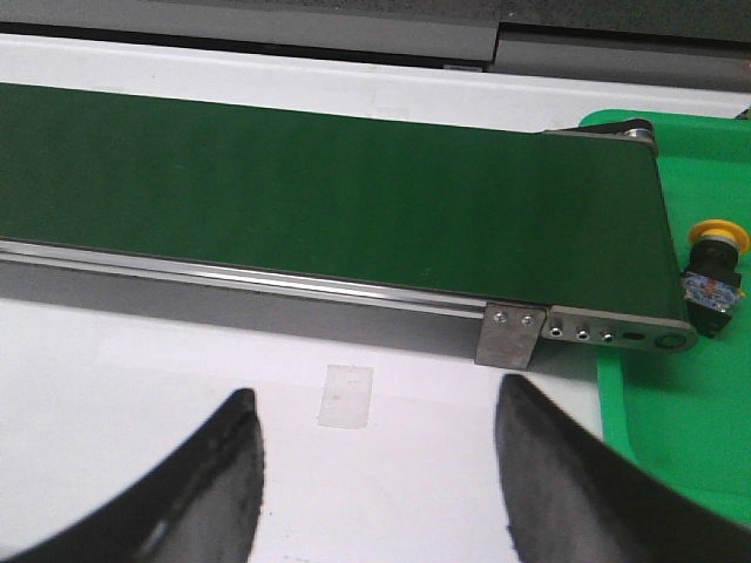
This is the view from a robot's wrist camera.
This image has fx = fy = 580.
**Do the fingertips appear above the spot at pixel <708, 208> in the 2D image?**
No

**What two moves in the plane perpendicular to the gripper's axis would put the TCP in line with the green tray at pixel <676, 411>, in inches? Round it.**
Right: 7 inches, then down: 5 inches

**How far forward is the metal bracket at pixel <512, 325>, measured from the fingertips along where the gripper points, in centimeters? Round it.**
Around 21 centimeters

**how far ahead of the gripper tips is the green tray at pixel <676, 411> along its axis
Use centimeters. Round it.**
Around 21 centimeters

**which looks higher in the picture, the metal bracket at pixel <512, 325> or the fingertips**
The metal bracket at pixel <512, 325>

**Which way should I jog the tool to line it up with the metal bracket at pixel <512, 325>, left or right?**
Right

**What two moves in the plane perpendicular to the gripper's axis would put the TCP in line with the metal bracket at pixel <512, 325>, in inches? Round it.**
Right: 3 inches, then down: 3 inches

